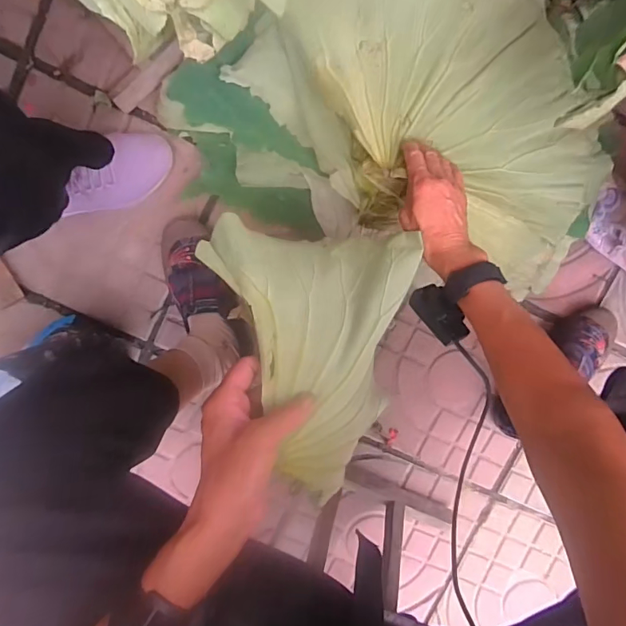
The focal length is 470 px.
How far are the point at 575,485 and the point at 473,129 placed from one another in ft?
1.50

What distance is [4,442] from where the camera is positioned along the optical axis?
13.80 inches

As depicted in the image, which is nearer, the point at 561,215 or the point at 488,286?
the point at 488,286

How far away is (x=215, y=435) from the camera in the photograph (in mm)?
336

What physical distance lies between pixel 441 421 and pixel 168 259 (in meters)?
0.49

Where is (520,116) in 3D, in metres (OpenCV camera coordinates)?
(0.269, -0.255, 0.612)

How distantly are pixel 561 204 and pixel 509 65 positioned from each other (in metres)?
0.19

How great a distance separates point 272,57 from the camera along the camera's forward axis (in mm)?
627

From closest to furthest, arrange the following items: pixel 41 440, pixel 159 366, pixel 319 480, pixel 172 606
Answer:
pixel 172 606, pixel 41 440, pixel 319 480, pixel 159 366

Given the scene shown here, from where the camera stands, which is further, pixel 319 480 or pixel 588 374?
pixel 588 374

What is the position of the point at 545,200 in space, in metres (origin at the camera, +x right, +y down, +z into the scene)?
(0.310, -0.150, 0.628)

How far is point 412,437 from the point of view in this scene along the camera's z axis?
2.482 ft

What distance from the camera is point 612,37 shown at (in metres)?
0.43

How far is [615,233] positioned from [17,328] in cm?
93.2

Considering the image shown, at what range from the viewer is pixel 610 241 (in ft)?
2.28

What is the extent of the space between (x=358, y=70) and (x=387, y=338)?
0.38 m

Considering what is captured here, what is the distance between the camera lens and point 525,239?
65.5 centimetres

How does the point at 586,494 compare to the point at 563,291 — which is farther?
the point at 563,291

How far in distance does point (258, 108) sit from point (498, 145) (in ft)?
1.06

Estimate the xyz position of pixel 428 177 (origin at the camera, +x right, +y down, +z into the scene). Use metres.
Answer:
(0.125, -0.147, 0.511)

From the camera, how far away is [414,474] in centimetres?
76.0

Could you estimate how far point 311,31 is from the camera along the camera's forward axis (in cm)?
56.0

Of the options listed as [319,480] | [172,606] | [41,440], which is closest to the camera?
[172,606]
